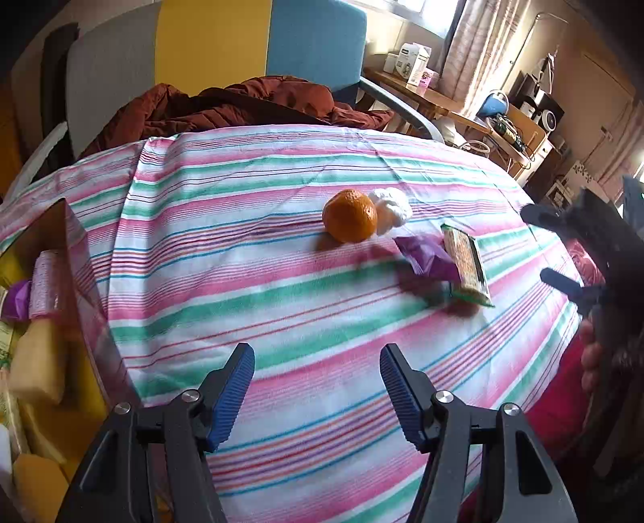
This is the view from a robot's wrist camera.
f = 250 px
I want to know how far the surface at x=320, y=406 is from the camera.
5.9 inches

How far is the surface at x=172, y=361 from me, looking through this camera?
5.7 inches

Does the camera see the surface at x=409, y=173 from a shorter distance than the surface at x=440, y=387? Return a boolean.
False

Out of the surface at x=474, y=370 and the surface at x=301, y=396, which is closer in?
The surface at x=301, y=396

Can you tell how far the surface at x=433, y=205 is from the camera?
12.2 inches

